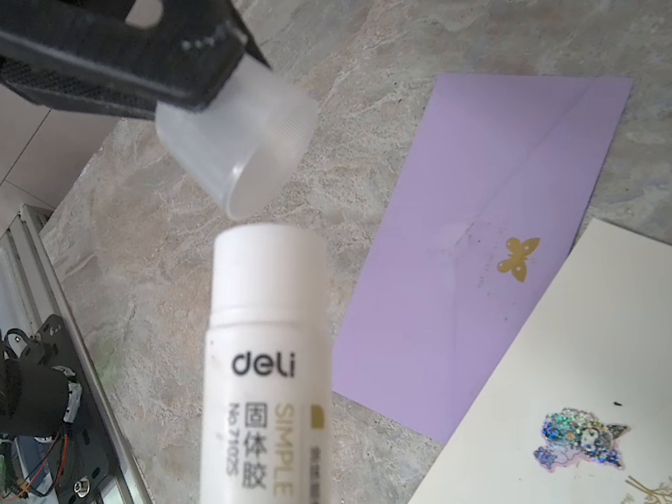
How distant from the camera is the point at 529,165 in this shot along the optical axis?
1.010 ft

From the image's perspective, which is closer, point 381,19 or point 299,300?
point 299,300

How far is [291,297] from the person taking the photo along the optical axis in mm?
80

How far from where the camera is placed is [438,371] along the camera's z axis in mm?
280

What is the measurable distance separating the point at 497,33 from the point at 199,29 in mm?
319

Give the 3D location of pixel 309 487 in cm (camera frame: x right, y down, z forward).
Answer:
(-0.5, 3.7, 7.2)

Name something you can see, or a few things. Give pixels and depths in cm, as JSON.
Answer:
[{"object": "glue stick", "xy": [268, 402], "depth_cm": 7.2}, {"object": "cap", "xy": [235, 152], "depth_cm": 9.0}]

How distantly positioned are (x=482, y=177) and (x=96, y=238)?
395 mm

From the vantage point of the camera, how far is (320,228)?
1.168 ft

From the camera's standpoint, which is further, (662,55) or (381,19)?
(381,19)

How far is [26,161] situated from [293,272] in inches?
24.64

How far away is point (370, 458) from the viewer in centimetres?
27.5

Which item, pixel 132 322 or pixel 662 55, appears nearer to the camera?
pixel 662 55

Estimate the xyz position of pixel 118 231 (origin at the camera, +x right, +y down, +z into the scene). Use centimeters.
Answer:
(-24.0, -2.0, 46.3)

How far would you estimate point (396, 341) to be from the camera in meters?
0.295

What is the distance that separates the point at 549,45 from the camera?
0.338 metres

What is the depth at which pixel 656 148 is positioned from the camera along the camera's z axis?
288 mm

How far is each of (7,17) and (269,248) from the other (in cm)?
6.4
